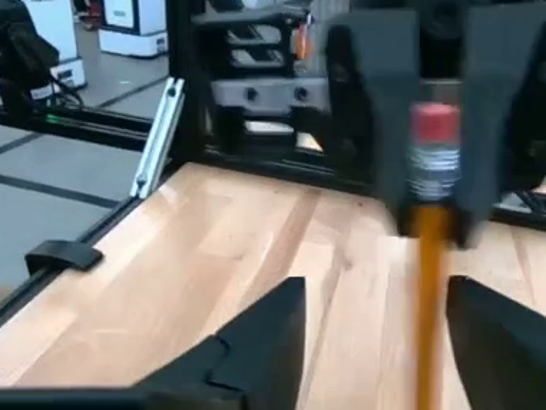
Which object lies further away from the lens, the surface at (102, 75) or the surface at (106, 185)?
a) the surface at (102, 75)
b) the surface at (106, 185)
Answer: a)
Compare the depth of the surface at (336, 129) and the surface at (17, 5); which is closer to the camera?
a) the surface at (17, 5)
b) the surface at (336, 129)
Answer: b)
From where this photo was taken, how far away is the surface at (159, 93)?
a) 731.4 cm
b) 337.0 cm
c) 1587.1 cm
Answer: b)
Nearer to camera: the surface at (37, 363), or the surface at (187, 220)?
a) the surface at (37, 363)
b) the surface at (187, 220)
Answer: a)
